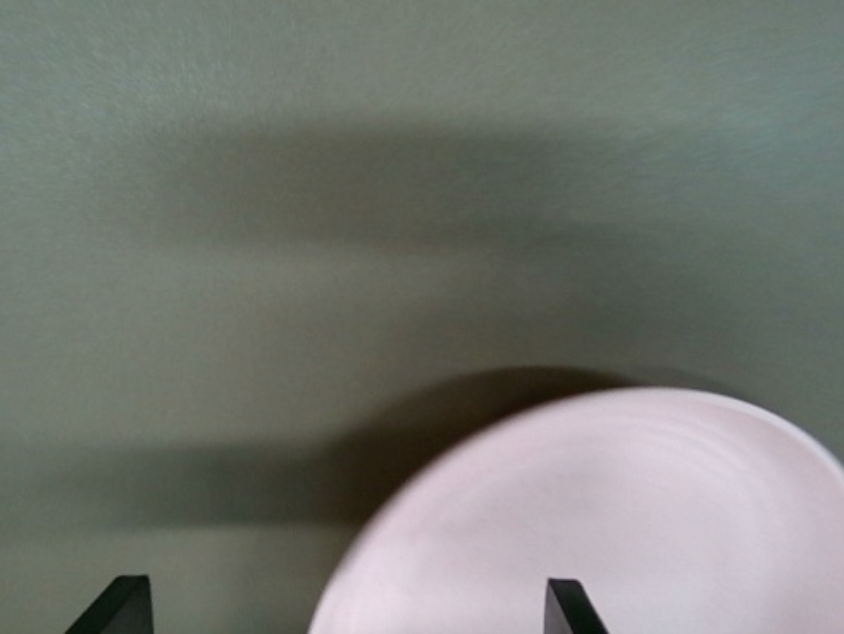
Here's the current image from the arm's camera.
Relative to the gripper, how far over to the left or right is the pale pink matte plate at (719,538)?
128 mm to the right

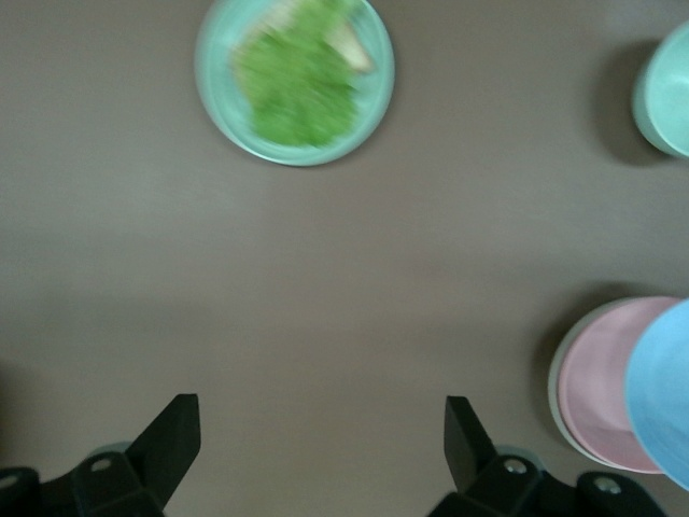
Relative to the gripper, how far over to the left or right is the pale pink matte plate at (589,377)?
280 mm to the right

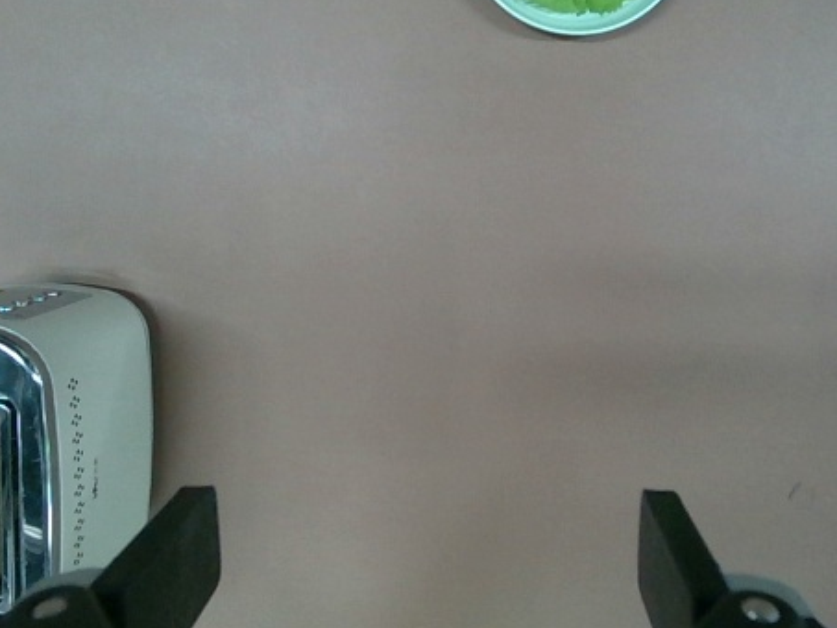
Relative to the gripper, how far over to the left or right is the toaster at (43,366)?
280 mm to the left

